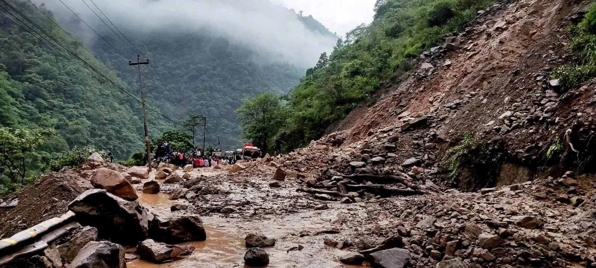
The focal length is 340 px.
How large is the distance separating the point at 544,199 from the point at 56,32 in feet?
287

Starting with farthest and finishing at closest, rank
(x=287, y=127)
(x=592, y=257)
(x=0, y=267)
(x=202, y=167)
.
(x=287, y=127) → (x=202, y=167) → (x=592, y=257) → (x=0, y=267)

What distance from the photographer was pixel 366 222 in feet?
23.3

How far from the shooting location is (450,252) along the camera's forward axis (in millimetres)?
4539

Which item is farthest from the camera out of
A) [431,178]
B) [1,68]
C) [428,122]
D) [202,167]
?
[1,68]

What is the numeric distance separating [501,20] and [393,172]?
35.1 feet

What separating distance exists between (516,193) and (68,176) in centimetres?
838

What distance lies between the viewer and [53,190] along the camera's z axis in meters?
5.71

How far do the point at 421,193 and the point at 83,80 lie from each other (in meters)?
71.0

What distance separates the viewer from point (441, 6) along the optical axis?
21703 millimetres

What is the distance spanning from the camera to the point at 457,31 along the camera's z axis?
19.4m

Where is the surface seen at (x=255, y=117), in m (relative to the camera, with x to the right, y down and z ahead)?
(-6.09, -2.44, 48.72)

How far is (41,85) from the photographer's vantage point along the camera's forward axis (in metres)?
52.0

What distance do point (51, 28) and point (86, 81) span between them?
15.8 metres

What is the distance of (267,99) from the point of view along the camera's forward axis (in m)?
46.8

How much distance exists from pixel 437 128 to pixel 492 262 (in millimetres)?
9619

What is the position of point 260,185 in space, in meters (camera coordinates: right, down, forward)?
(-1.35, 1.87, 12.37)

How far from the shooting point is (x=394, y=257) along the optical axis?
4.58 m

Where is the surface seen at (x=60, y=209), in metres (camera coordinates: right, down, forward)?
(-3.67, 1.17, 5.23)

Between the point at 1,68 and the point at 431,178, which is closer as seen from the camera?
the point at 431,178

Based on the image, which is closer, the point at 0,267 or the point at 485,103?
the point at 0,267

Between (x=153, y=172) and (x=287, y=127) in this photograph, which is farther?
(x=287, y=127)

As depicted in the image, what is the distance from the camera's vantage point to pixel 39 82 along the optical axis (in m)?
51.6
